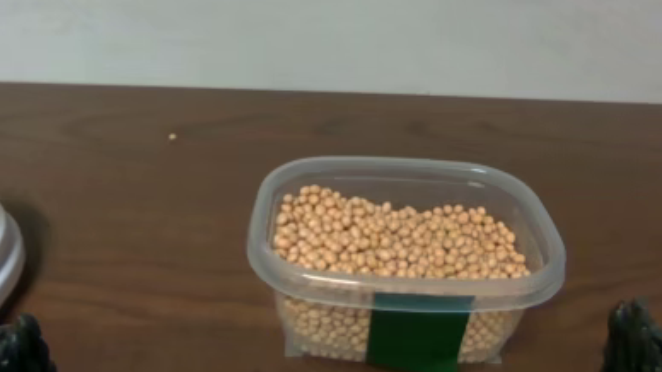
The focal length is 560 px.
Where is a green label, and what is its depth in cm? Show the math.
Location: (417, 323)
Endpoints: (371, 325), (461, 338)
Apparent span = sqrt((461 - 371)^2 + (338 - 325)^2) = 91 px
Actual span: about 4.5 cm
Depth = focal length * actual span / apparent span = 560 * 4.5 / 91 = 27.7 cm
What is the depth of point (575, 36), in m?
0.594
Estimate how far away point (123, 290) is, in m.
0.344
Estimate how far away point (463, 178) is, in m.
0.338
